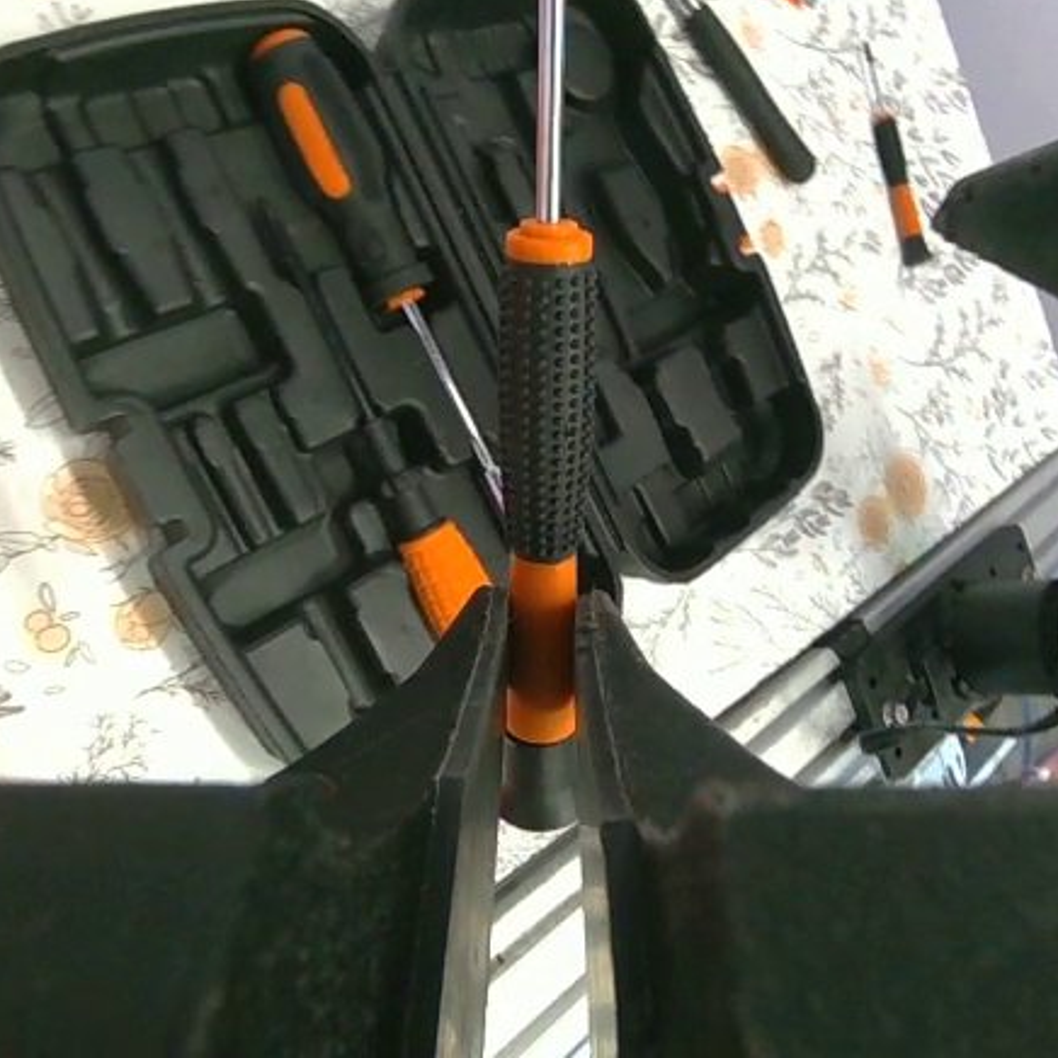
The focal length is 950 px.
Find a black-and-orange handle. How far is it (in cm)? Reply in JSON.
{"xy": [547, 282], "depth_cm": 11.7}
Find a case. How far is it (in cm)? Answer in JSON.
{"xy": [163, 256], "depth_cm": 28.2}
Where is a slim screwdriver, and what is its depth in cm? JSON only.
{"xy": [304, 93], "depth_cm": 31.0}
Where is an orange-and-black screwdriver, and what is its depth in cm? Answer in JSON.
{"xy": [886, 134], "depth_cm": 57.8}
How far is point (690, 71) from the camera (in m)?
0.48
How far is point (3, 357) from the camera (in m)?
0.28
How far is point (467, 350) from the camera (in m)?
0.34
